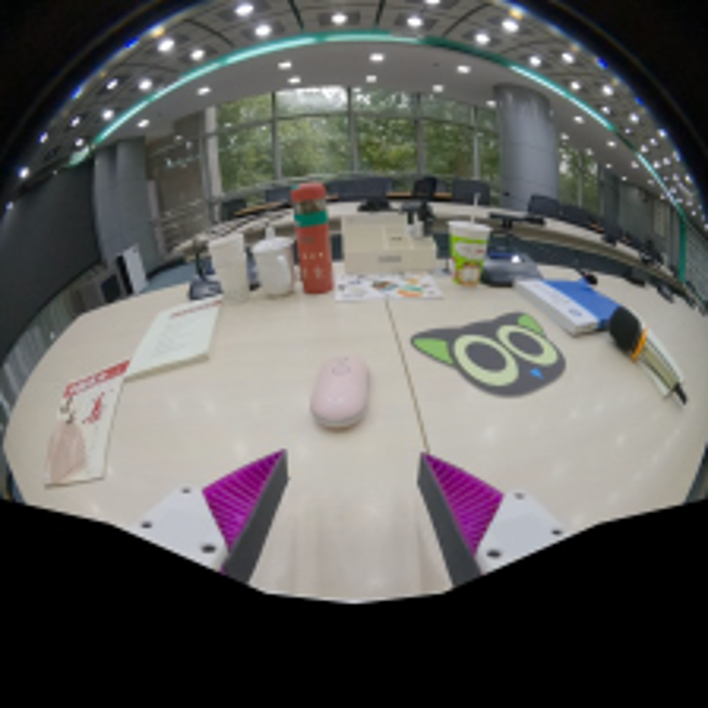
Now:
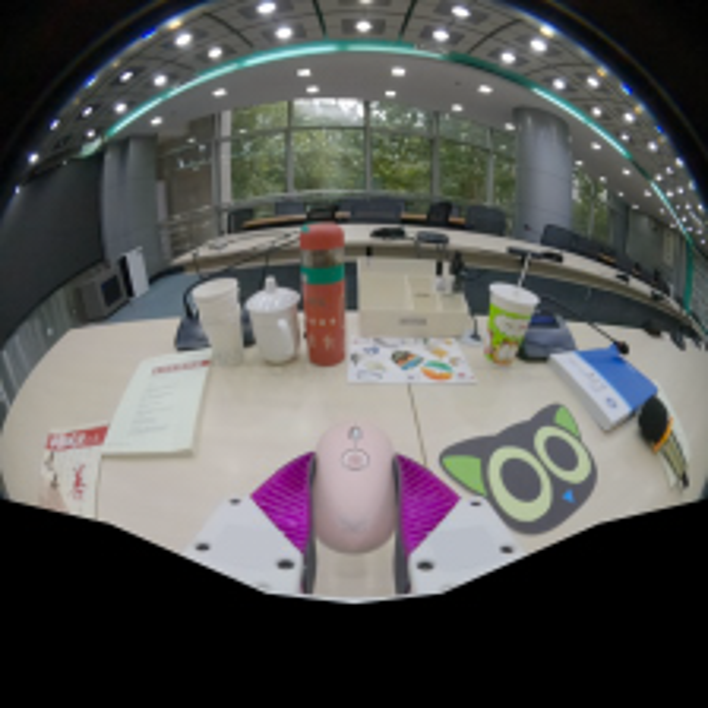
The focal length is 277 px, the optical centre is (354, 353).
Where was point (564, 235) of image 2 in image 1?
[550, 204]
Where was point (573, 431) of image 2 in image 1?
[538, 331]
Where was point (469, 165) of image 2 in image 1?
[456, 144]
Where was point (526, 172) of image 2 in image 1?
[509, 146]
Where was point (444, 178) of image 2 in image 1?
[431, 157]
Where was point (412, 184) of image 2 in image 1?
[400, 165]
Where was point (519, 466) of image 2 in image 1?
[484, 348]
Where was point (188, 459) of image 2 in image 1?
[204, 363]
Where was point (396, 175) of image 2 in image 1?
[384, 157]
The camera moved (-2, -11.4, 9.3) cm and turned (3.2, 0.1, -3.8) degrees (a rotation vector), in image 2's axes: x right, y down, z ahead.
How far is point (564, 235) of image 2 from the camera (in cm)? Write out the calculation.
In image 1: (550, 204)
Lens distortion: too large to triangulate
Estimated depth ≈ 251.1 cm
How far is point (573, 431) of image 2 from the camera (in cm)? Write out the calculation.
In image 1: (538, 331)
Lens distortion: too large to triangulate
Estimated depth ≈ 30.5 cm
